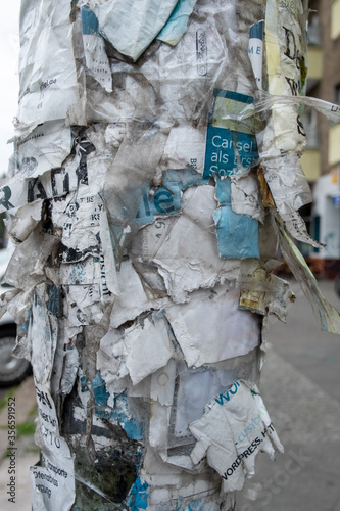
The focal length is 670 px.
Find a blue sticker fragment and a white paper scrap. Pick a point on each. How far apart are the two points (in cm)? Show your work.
Blue sticker fragment: at (230, 136), depth ≈ 62.9 cm
White paper scrap: at (235, 434), depth ≈ 63.1 cm
Difference across the image ≈ 28.0 cm
Depth difference = 63.1 - 62.9 = 0.2 cm
Distance = √(difference across the image² + depth difference²) = √(28.0² + 0.2²) = 28.0 cm
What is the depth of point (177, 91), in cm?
61.5
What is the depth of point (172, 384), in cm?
61.8
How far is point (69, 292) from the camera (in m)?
0.638
